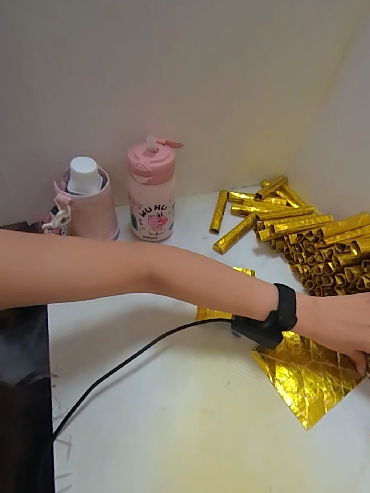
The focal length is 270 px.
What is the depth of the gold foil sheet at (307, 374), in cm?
39.7
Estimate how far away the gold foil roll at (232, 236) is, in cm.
55.7
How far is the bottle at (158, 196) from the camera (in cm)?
49.3
